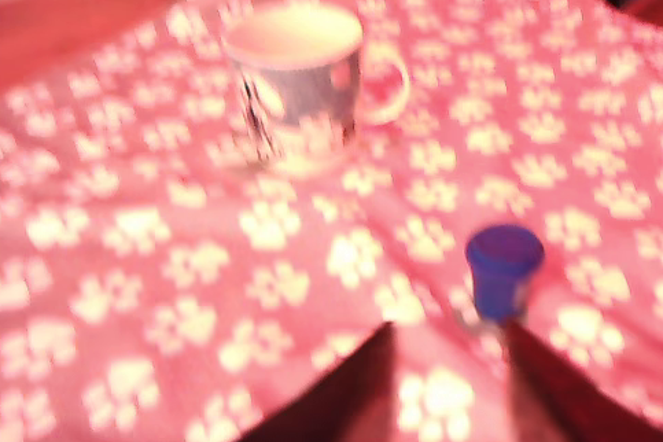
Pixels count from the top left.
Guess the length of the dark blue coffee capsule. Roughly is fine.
Maybe 4 cm.
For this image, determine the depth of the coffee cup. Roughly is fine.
Looks like 35 cm.
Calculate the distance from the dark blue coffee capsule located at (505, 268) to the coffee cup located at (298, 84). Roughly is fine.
Best guess: 16 cm.
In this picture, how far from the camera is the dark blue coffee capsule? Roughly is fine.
About 27 cm.
